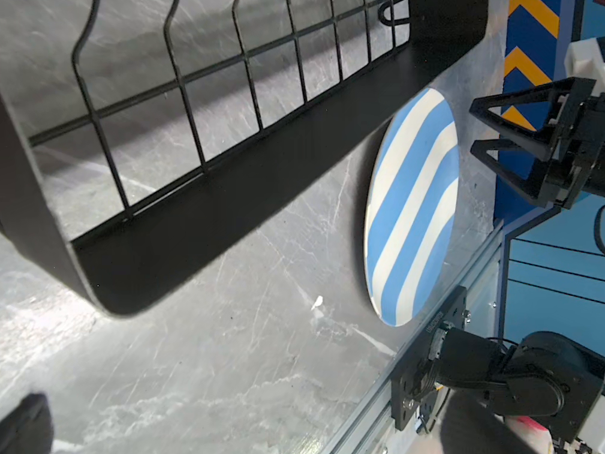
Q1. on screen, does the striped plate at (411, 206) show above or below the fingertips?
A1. above

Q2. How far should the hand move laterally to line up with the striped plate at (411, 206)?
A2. right by 15.4 cm

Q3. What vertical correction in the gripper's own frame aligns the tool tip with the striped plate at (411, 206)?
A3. down by 9.7 cm

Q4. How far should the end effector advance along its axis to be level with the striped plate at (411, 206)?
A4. 26.6 cm

